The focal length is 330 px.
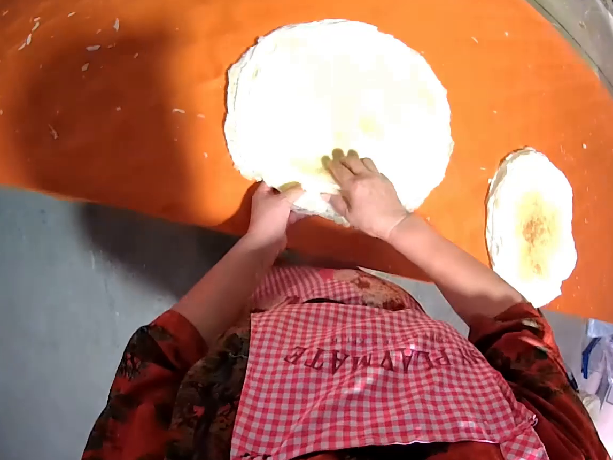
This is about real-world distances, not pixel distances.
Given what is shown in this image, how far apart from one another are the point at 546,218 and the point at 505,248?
207mm

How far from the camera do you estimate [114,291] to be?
1.156 m

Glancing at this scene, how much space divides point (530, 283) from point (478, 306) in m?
0.463

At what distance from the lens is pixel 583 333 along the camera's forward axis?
2055 mm

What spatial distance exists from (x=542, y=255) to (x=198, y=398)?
2.791 ft

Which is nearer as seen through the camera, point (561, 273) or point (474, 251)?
point (474, 251)

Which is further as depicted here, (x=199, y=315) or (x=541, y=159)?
(x=541, y=159)

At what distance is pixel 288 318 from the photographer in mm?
305

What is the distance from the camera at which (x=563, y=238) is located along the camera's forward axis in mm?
730

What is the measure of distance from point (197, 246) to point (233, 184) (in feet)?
2.328

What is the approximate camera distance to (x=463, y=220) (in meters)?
0.645

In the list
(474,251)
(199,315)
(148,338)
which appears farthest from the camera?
(474,251)

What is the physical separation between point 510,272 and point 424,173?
342 mm

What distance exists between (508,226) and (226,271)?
24.57 inches

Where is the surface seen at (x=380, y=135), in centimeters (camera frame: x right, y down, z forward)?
(12.9, -16.9, 55.8)

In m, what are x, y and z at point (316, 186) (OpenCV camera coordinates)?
(0.015, -0.066, 0.496)

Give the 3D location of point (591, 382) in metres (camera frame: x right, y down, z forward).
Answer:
(2.889, 1.456, 2.085)

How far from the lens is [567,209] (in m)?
0.728

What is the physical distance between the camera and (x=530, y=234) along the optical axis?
0.684m

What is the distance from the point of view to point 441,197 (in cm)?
63.5

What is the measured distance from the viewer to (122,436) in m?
0.207

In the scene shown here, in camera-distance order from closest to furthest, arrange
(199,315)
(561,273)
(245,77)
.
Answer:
(199,315) → (245,77) → (561,273)
